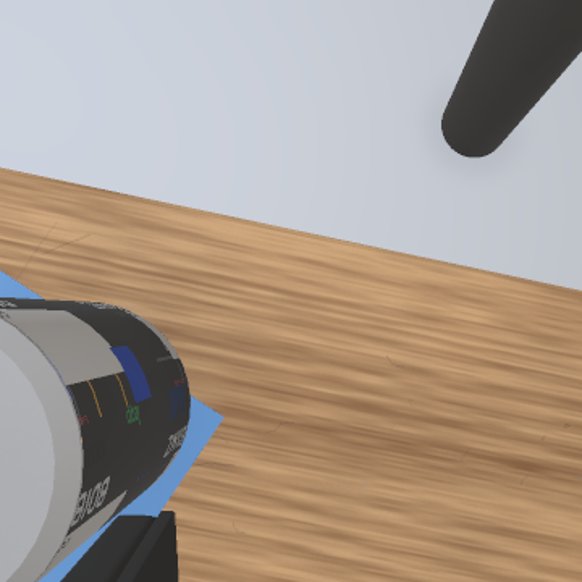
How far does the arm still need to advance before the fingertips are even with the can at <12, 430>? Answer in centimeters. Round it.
The can at <12, 430> is 4 centimeters ahead.
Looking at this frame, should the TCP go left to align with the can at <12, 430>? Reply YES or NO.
YES
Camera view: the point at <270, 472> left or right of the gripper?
Left, as far as I can tell.
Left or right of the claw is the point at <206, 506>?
Confirmed: left.
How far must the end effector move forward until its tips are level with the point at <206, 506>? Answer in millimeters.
About 132 millimeters along the axis.
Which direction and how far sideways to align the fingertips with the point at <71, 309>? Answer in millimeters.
Estimate: 104 millimeters to the left.
